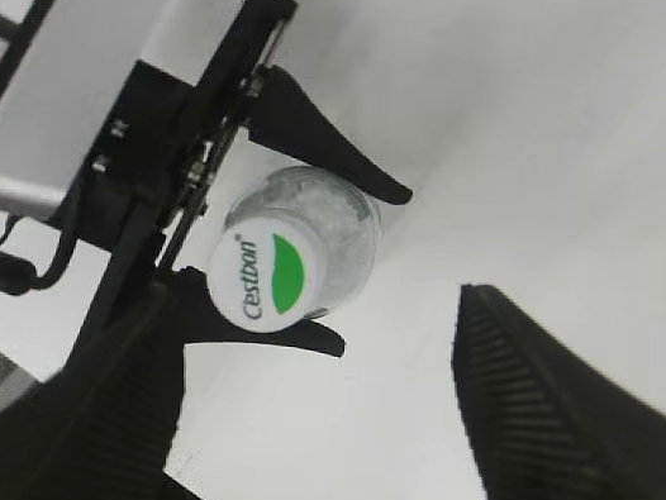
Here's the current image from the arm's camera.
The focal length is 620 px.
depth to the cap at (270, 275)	16.4 centimetres
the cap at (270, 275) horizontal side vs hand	left
